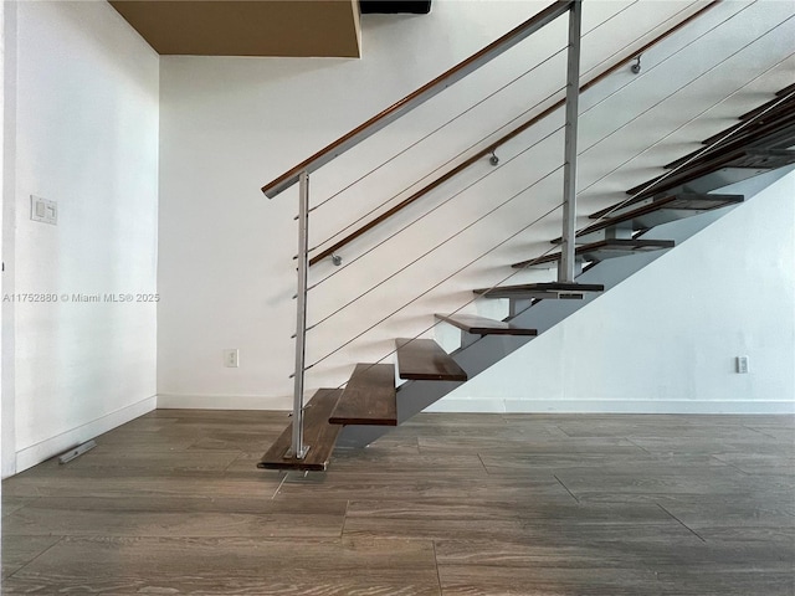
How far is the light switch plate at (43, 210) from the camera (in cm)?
180.7
